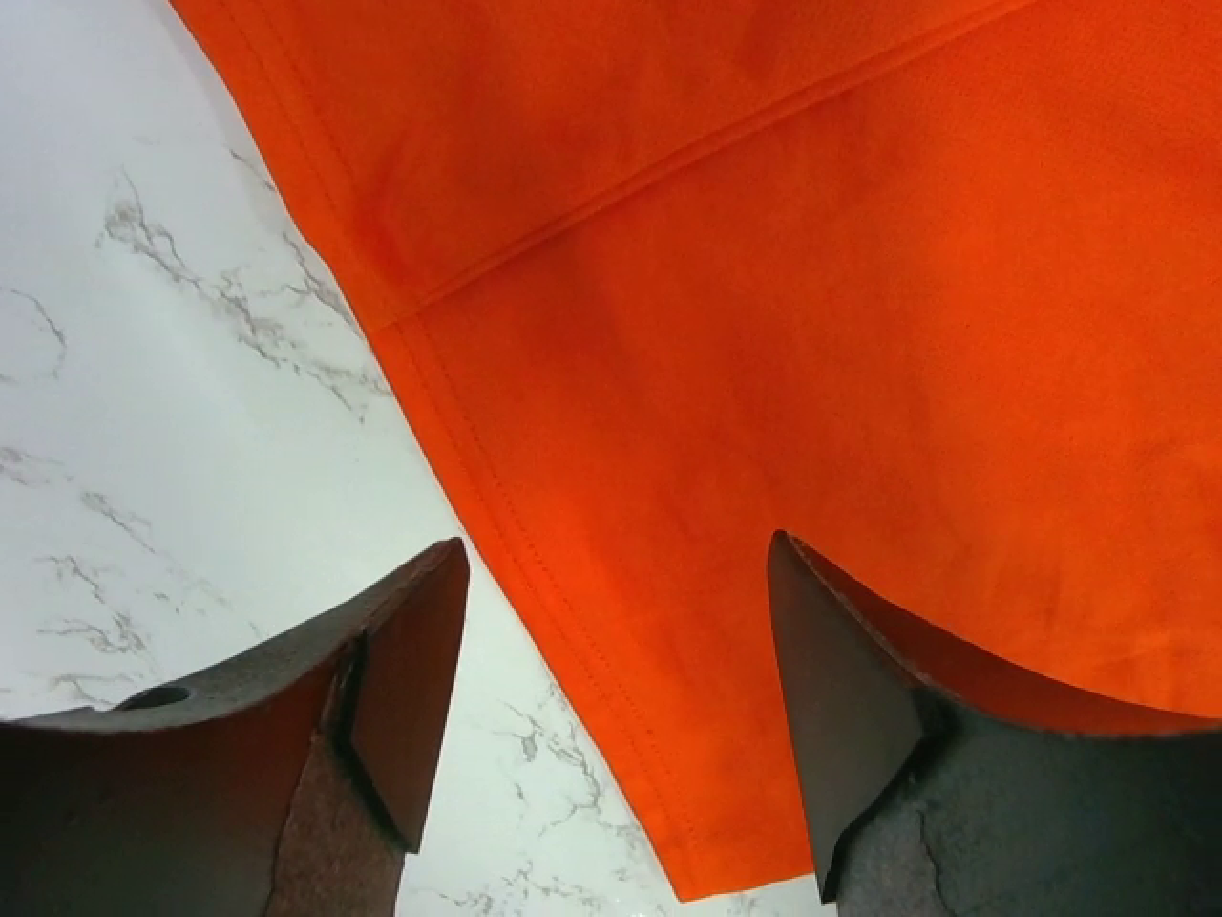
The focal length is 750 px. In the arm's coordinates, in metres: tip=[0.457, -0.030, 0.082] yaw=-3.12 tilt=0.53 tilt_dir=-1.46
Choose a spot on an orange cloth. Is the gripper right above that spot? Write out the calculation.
Orange cloth: pixel (854, 276)
Where the gripper would land: (628, 448)
Gap right in the picture ~ 0.057 m
Gap up in the picture ~ 0.048 m
Picture right, in the arm's axes = (cos(yaw), sin(yaw)) = (cos(-3.12), sin(-3.12)) = (-1.000, -0.022)
Picture up, in the arm's axes = (-sin(yaw), cos(yaw)) = (0.022, -1.000)
Move = gap right * picture right + gap up * picture up = 0.057 * (-1.000, -0.022) + 0.048 * (0.022, -1.000) = (-0.056, -0.049) m
New position = tip + move = (0.457, -0.030) + (-0.056, -0.049) = (0.401, -0.079) m
Distance to move = sqrt((-0.056)**2 + (-0.049)**2) = 0.074 m
Lined up (within 0.02 m)? 0.074 >= 0.02, so no
